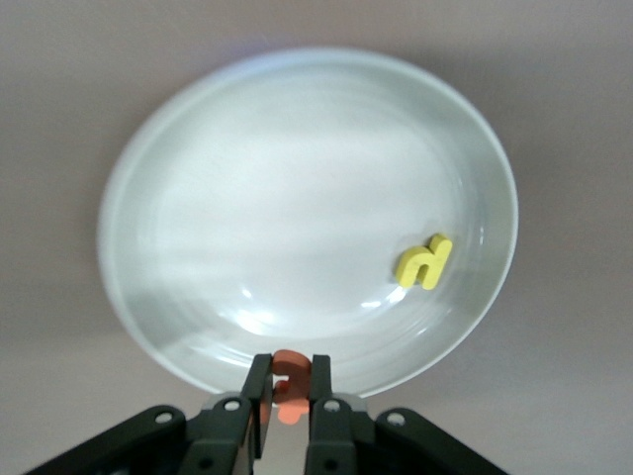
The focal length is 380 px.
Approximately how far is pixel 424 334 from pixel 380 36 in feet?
0.540

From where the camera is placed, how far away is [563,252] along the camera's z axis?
0.760ft

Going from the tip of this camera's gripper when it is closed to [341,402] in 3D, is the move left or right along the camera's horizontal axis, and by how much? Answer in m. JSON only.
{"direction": "right", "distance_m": 0.018}

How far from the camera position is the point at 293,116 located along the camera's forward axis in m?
0.168

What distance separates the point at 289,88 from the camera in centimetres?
15.8

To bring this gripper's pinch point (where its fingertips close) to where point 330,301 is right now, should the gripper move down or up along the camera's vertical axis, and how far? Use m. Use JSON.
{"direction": "up", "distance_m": 0.024}

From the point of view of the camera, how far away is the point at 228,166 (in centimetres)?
17.6

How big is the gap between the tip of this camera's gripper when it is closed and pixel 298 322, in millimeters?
64

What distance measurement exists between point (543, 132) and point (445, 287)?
9.6cm

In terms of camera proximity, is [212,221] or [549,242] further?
[549,242]

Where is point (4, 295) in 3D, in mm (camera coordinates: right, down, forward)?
(-165, 29, 198)

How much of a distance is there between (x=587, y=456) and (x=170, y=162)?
0.440 metres

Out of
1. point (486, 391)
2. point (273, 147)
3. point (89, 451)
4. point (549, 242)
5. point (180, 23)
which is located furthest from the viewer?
point (486, 391)

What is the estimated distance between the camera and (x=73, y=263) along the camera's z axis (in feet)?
0.638

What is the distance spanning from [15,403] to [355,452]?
25.1 cm

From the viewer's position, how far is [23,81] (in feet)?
0.498

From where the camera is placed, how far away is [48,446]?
0.855ft

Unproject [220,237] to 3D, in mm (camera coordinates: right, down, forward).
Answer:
(-50, -1, 193)

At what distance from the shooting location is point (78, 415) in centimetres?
24.9

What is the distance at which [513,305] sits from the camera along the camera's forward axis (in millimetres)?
248

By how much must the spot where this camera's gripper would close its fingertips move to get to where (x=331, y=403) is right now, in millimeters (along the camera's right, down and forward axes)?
(15, -9, -46)

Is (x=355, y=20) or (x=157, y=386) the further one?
(x=157, y=386)

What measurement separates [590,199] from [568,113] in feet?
0.188

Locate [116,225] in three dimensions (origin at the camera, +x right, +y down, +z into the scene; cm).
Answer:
(-8.8, -0.6, 16.5)

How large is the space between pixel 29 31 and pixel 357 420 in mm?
183

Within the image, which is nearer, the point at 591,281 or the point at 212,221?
the point at 212,221

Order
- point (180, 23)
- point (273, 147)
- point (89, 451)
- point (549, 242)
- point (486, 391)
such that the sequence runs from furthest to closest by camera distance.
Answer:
point (486, 391) > point (549, 242) > point (273, 147) > point (180, 23) > point (89, 451)
